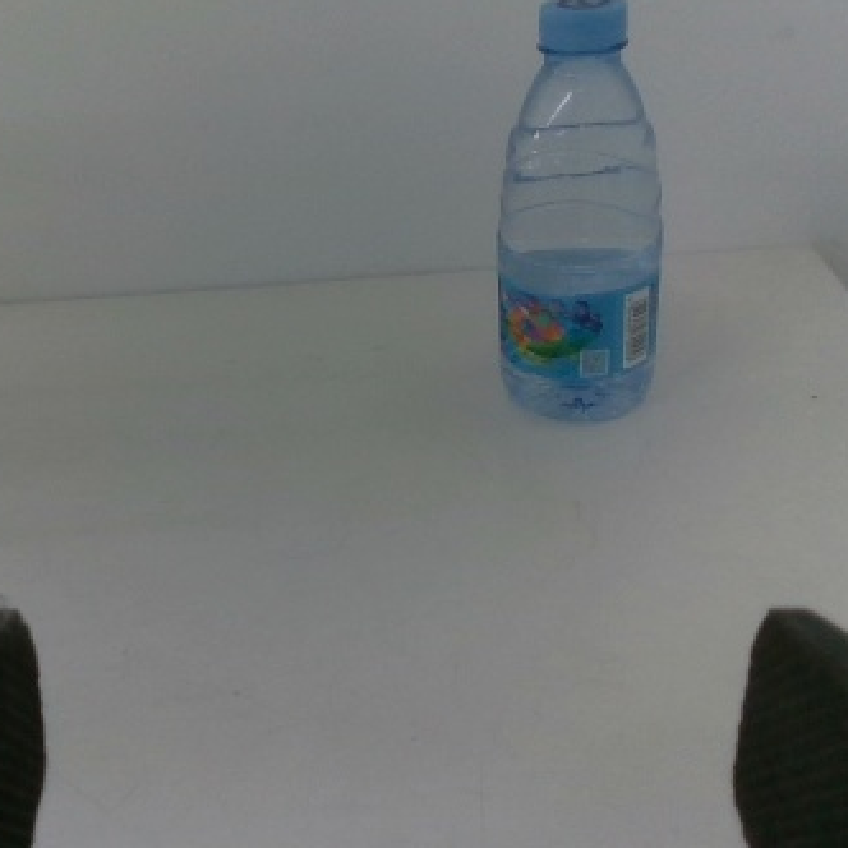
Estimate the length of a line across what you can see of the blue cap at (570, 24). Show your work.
Physical size ≈ 3.1 cm
Opposite edges: (540, 24), (627, 24)
Size in the image = 627 − 540 = 87 px
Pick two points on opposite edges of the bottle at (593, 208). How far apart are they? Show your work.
Physical size ≈ 6.0 cm
Opposite edges: (501, 208), (657, 208)
Size in the image = 657 − 501 = 156 px
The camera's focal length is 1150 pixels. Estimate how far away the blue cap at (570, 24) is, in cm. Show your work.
Distance = focal length × physical size ÷ size in the image = 1150 × 3.1 ÷ 87 = 41.0 cm
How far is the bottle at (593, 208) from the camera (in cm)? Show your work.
Distance = focal length × physical size ÷ size in the image = 1150 × 6.0 ÷ 156 = 44.2 cm
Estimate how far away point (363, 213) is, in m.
0.624
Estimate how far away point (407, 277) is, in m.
0.641
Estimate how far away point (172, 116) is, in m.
0.600
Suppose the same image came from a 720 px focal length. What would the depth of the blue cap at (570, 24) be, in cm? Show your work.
Distance = focal length × physical size ÷ size in the image = 720 × 3.1 ÷ 87 = 25.7 cm
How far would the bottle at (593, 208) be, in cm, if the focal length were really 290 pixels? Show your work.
Distance = focal length × physical size ÷ size in the image = 290 × 6.0 ÷ 156 = 11.2 cm
